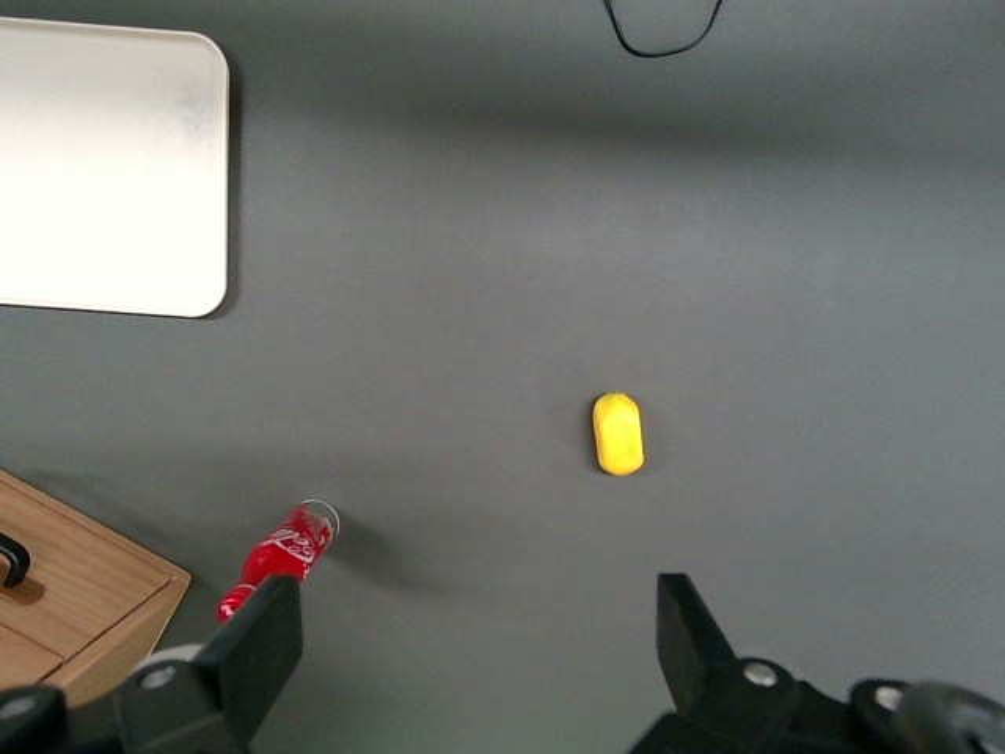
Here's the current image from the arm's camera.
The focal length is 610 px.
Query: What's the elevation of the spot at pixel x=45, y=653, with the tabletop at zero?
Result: 17.6 centimetres
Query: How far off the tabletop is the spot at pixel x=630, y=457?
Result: 4.8 centimetres
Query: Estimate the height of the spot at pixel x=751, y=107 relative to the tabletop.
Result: 0.0 centimetres
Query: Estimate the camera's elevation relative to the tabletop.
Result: 61.2 centimetres
